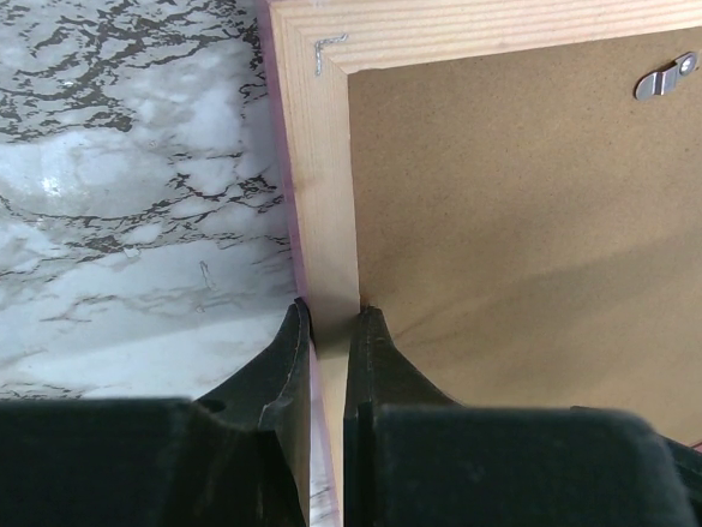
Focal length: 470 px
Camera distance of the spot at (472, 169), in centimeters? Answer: 13.7
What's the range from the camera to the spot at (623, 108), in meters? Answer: 0.142
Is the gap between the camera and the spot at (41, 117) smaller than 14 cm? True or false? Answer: true
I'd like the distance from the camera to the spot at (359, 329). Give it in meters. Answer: 0.120
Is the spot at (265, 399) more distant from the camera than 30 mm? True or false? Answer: true
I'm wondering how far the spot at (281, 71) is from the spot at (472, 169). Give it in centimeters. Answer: 6.5
